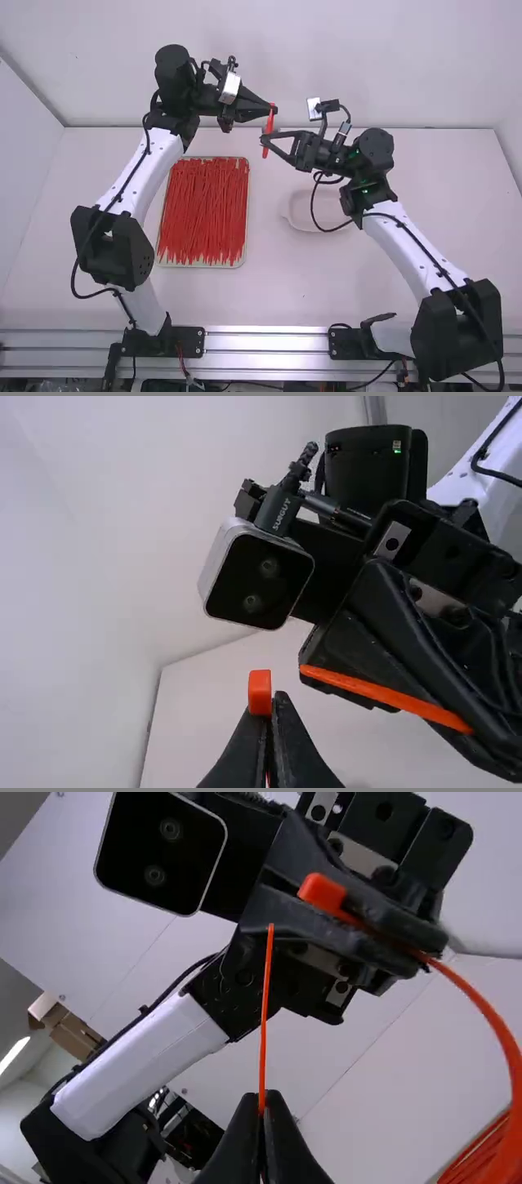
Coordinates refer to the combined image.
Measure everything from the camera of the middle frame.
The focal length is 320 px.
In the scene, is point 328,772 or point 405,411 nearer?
point 328,772

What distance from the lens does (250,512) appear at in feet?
0.48

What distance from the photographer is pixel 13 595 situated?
512 mm

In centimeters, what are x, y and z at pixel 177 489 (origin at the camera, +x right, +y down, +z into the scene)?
(-23.3, -27.3, 81.6)

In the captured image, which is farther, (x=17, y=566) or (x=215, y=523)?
(x=215, y=523)

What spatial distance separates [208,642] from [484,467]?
859 mm

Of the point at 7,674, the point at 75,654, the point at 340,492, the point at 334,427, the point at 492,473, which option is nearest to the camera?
the point at 340,492

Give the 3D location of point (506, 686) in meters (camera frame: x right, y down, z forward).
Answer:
(0.077, 0.029, 0.101)

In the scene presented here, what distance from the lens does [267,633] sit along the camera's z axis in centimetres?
97.1

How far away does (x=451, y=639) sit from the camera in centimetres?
13.2

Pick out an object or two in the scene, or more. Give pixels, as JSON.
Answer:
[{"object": "strap", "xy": [383, 699]}]

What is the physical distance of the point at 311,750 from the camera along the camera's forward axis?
0.203ft

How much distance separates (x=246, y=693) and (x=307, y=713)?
6.78 inches

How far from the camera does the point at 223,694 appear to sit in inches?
30.88

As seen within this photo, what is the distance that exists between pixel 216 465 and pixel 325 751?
2.295 ft

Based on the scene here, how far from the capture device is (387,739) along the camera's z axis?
545mm

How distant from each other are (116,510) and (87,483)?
0.09 metres

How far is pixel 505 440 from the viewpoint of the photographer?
10.57 inches
